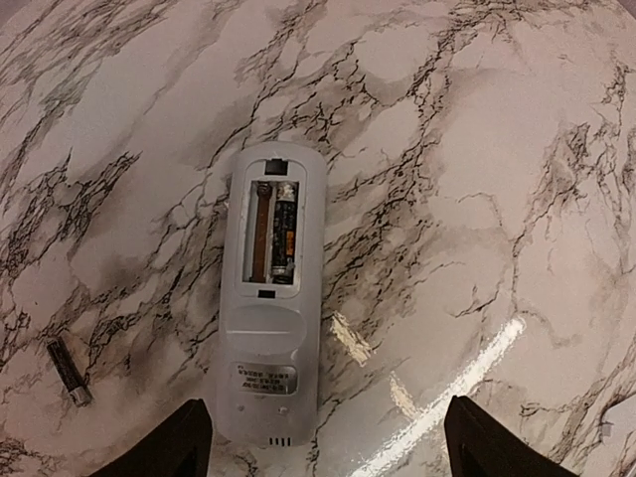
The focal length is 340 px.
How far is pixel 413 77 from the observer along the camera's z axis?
0.604 ft

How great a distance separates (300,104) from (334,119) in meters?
0.021

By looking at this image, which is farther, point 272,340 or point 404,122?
point 404,122

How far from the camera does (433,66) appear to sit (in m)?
0.187

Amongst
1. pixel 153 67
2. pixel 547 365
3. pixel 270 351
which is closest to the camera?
pixel 270 351

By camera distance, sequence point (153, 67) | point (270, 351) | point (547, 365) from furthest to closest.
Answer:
point (153, 67)
point (547, 365)
point (270, 351)

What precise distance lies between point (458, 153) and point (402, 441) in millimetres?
156

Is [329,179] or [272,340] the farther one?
[329,179]

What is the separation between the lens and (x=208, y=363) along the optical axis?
0.148 metres

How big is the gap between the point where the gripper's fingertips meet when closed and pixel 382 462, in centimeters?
7.7

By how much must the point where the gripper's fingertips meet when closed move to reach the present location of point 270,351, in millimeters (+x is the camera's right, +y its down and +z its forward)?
(-23, -10, 37)

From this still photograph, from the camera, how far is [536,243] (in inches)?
6.51

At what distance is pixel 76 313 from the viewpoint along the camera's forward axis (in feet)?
0.490

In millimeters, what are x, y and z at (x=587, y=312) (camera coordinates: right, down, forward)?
(160, 41, 158)

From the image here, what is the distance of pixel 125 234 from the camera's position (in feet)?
0.523

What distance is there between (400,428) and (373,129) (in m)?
0.156

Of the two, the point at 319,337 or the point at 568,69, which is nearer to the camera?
the point at 319,337

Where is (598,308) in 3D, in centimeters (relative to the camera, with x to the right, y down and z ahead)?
(17.1, 3.9, 15.9)

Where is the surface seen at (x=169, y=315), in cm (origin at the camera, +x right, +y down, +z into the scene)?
(-7.7, 3.5, 15.2)

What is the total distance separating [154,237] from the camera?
0.160 m

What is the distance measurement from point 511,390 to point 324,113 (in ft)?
0.597

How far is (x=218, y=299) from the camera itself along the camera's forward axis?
155 millimetres

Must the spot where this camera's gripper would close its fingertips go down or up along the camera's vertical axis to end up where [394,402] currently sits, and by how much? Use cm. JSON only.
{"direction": "down", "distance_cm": 2.2}

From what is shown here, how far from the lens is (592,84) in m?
0.196

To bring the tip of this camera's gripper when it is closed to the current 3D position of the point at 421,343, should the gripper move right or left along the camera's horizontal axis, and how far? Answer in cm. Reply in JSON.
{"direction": "right", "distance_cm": 4.6}

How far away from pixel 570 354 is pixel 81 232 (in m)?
0.293

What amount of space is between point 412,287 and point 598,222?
0.470 ft
